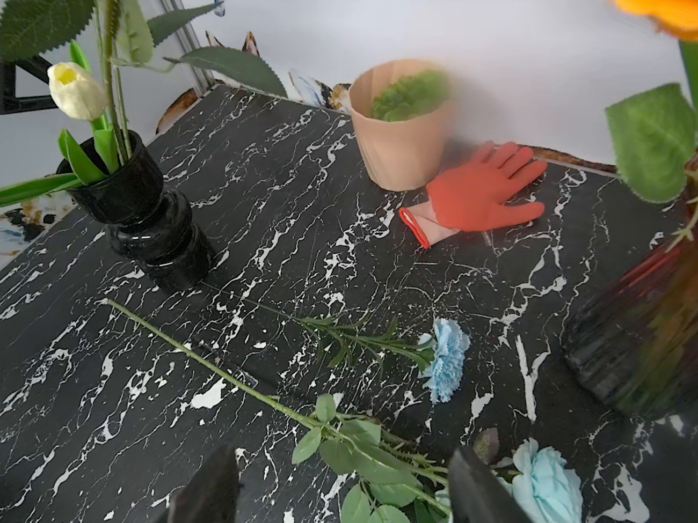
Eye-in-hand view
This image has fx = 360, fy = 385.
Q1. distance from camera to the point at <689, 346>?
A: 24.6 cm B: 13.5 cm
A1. A: 24.6 cm

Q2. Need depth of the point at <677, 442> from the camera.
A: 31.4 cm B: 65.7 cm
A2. A: 31.4 cm

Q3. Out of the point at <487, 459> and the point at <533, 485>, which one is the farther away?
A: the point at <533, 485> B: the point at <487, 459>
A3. B: the point at <487, 459>

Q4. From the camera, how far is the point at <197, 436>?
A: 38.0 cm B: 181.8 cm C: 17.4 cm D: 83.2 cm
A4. A: 38.0 cm

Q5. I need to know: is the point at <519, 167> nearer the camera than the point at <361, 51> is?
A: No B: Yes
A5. B: Yes

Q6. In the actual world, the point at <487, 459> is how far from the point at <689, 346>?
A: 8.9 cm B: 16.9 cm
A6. B: 16.9 cm

